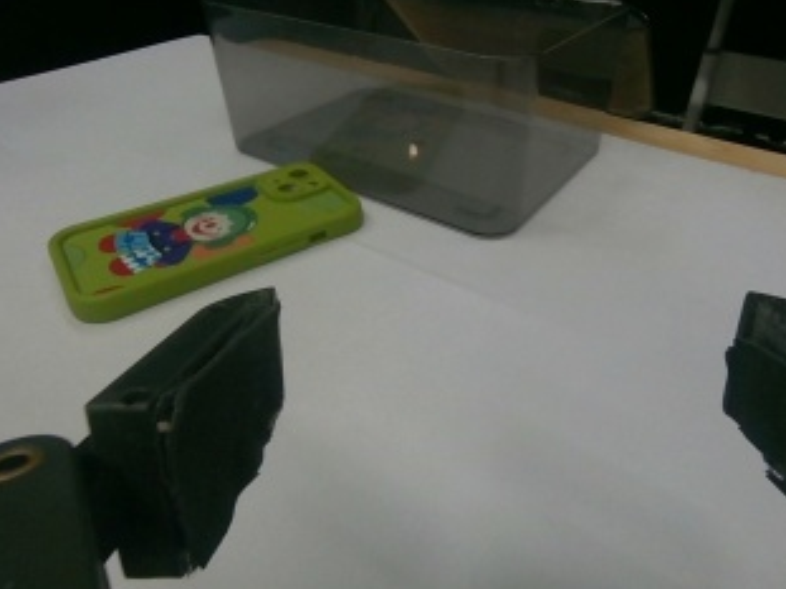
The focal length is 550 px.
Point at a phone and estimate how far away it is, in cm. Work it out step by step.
Position in the image: (152, 251)
Edges: (62, 282), (345, 188)
Apparent size = sqrt((345 - 62)^2 + (282 - 188)^2) = 298 px
Real size: about 14.8 cm
Distance from the camera = focal length * real size / apparent size = 550 * 14.8 / 298 = 27.3 cm
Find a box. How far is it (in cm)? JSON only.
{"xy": [387, 84], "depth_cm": 28.6}
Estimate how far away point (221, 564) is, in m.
0.166
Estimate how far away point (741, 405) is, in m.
0.088
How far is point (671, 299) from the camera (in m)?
0.270
